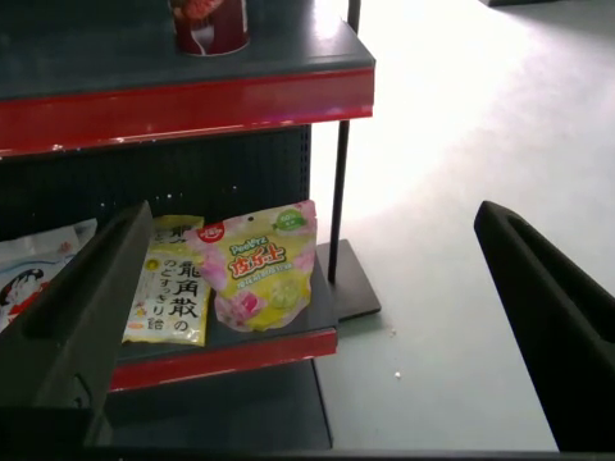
Am I right that the spot at x=187, y=350 is closer to the camera than the spot at x=436, y=21, or not?
yes
Tell which is farther away: the spot at x=390, y=40 or the spot at x=244, y=227.
spot at x=390, y=40
how far the spot at x=51, y=240 from the spot at x=350, y=350
(in centimetres) Digits only.
77.1
Along the viewing direction, how far away is the spot at x=350, y=350, in centimetres? Digits only.
113.6
Tell me how far into the scene the spot at x=178, y=223 sits, measured from the camera. (in centimetres) Digits only.
78.1
Could you estimate how far the spot at x=51, y=240 is from the camera, in centimetres? Digits only.
67.5
